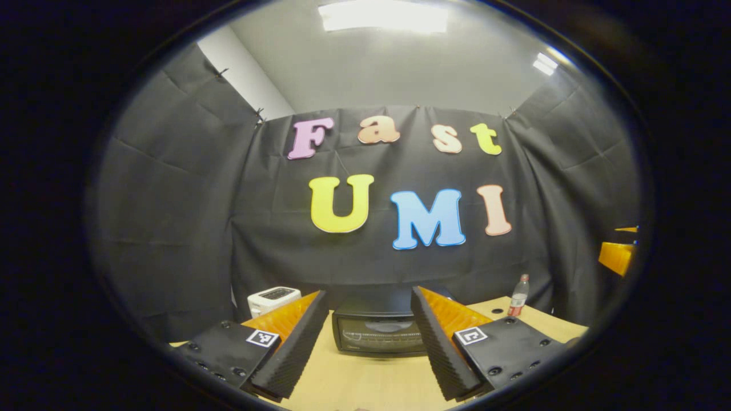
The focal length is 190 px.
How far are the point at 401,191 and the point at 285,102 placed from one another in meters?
2.455

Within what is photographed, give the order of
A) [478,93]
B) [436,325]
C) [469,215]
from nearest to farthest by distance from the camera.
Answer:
[436,325] → [469,215] → [478,93]

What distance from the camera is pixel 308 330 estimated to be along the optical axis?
0.088m

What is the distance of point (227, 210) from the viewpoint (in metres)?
0.850

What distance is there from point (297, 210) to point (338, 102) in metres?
2.254

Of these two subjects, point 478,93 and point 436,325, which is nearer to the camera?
point 436,325

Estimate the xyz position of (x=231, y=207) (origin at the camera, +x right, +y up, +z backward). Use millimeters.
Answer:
(-817, 15, -890)

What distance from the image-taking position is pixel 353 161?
1.003 metres

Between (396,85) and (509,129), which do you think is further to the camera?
(396,85)

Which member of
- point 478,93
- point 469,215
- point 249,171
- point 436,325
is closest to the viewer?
point 436,325

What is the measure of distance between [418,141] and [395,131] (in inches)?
6.38

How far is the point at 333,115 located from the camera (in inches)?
45.52

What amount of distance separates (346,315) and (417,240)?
0.559m

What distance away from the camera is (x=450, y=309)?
0.097 meters

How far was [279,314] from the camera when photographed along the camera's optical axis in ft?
0.306

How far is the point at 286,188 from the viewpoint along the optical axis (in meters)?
0.983

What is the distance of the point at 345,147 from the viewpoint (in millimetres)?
1043

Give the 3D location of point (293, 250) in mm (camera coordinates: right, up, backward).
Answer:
(-379, -245, -880)

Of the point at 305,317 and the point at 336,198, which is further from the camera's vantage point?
the point at 336,198

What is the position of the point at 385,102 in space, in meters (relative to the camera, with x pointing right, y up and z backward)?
(0.294, 1.787, -2.243)

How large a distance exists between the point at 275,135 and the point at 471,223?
1.428m

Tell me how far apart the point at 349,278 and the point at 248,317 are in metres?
0.747

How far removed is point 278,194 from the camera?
974mm
